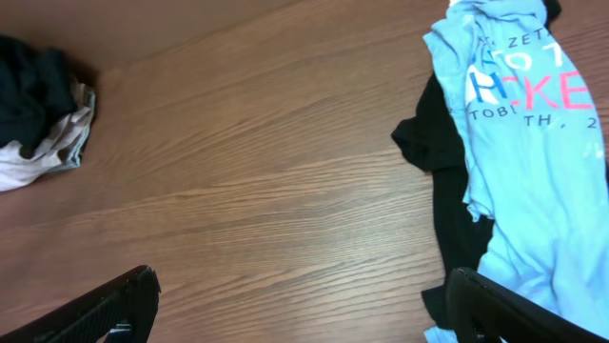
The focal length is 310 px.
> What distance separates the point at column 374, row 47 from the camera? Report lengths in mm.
That's 556 millimeters.
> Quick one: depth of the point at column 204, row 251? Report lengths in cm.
I'd say 53 centimeters.
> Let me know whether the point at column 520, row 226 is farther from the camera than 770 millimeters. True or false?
False
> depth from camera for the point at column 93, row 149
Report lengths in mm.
701 millimeters.
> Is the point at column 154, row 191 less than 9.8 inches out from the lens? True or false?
False
